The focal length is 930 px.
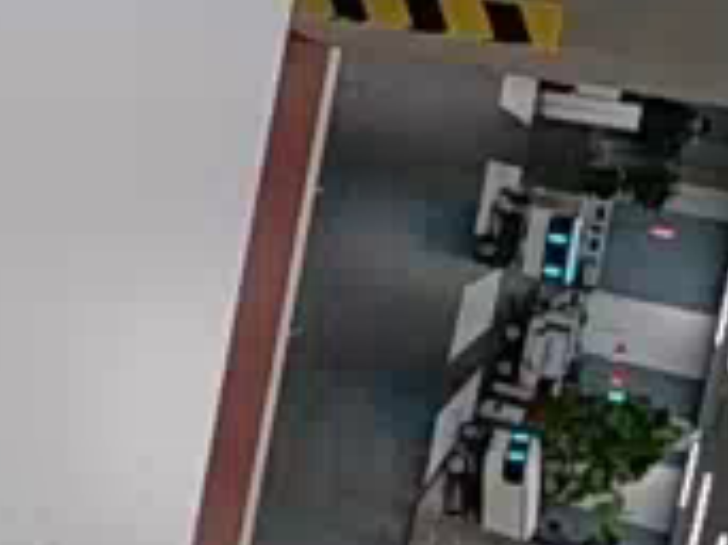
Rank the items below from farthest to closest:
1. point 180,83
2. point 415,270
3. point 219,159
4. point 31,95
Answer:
point 415,270 → point 219,159 → point 180,83 → point 31,95

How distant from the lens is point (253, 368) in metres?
2.97

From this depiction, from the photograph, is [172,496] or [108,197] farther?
[172,496]

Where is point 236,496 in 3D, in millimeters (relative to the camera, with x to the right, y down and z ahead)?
(-428, 732, 3083)

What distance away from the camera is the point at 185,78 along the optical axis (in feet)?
1.46

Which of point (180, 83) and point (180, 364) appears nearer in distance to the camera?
point (180, 83)

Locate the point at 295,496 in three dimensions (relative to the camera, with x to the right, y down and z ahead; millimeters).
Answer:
(-281, 884, 3743)

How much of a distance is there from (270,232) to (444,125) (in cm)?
233.9

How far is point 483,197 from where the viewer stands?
264.82 inches

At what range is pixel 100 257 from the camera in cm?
40.8

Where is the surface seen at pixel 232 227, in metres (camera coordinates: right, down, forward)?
(-0.079, -0.027, 0.543)

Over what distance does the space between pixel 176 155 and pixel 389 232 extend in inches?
152.18

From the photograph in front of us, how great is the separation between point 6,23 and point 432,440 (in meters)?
6.55

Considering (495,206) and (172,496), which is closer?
(172,496)

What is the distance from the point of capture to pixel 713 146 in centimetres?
1205.8

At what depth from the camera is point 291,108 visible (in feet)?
9.22

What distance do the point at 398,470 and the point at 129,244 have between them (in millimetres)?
5472

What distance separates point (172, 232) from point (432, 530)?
22.737 ft

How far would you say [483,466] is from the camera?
7.36 meters

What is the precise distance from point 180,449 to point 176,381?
0.164ft

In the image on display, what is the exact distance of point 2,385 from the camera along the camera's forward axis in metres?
0.36

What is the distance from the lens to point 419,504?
264.58 inches

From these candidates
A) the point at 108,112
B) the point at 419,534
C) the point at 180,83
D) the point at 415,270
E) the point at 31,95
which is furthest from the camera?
the point at 419,534
